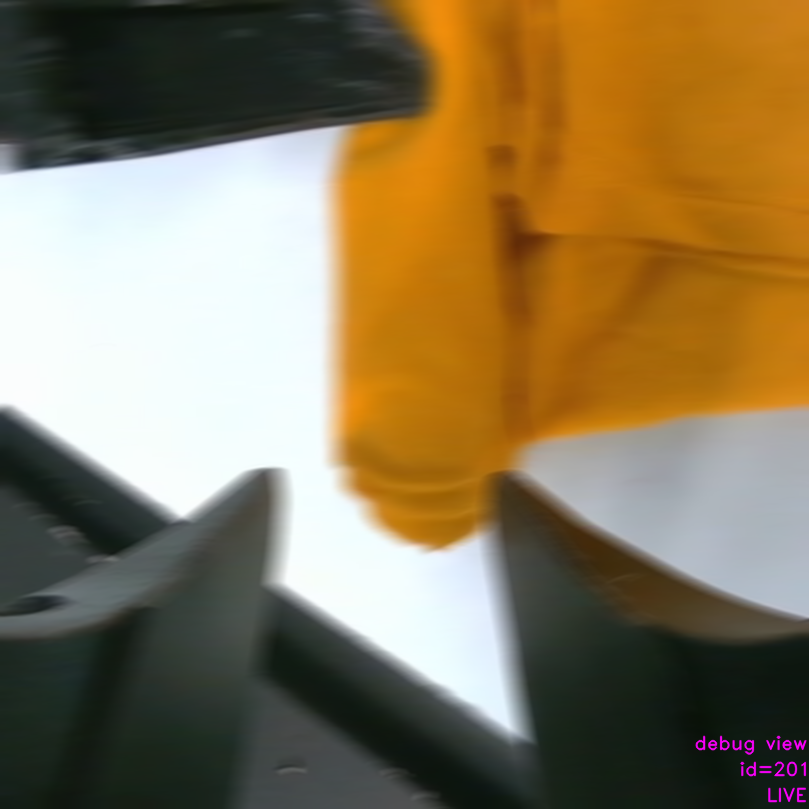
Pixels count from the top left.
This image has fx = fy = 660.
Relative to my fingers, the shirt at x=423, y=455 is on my right.
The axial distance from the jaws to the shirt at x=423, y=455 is 0.020 meters.
